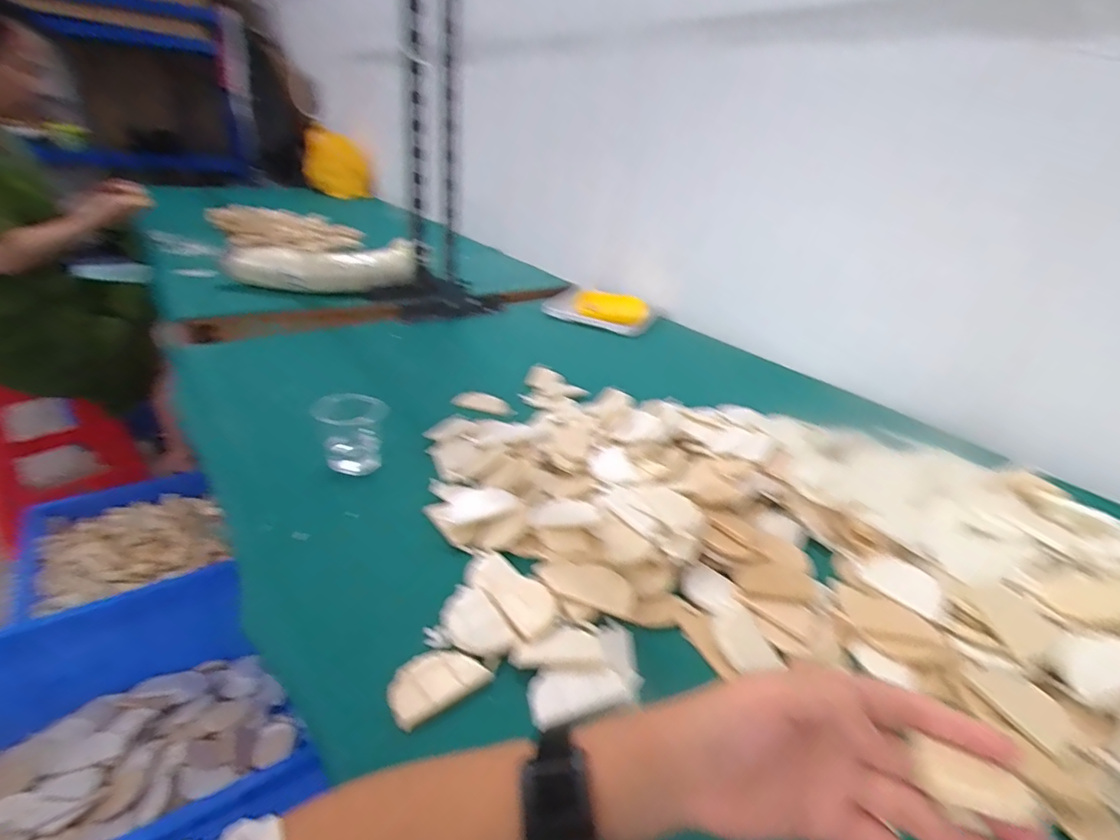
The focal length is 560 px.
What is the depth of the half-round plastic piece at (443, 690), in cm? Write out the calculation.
Opposite edges: (395, 724), (487, 668)
Actual size: about 7.8 cm
Size in the image = sqrt((487 - 395)^2 + (724 - 668)^2) = 108 px
Depth = focal length * actual size / size in the image = 560 * 7.8 / 108 = 40.4 cm
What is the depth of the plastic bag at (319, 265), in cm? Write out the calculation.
Opposite edges: (226, 273), (417, 263)
Actual size: about 43.6 cm
Size in the image = sqrt((417 - 226)^2 + (273 - 263)^2) = 191 px
Depth = focal length * actual size / size in the image = 560 * 43.6 / 191 = 127.8 cm
